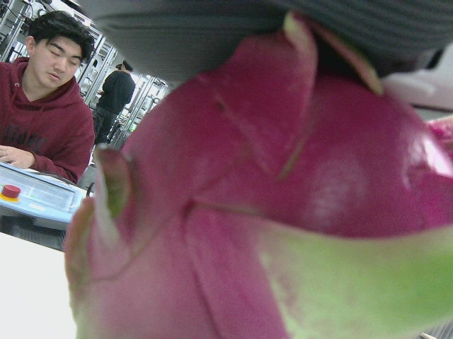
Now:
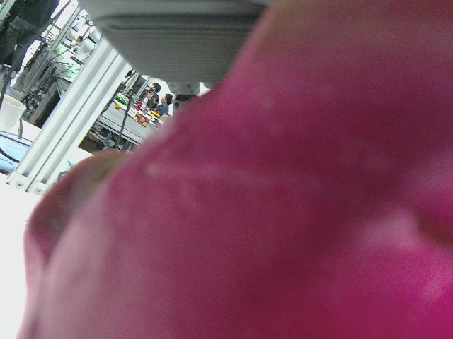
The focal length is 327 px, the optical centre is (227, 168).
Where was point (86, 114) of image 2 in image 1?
hidden
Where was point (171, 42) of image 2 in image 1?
moved
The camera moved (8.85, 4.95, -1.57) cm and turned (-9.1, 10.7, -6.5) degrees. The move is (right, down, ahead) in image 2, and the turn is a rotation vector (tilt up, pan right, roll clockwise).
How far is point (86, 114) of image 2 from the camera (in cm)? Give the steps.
Same point in image 1: hidden, so can't triangulate
Depth ≈ 56.3 cm
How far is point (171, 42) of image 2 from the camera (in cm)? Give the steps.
Same point in image 1: it moved, so can't triangulate
Depth ≈ 8.2 cm
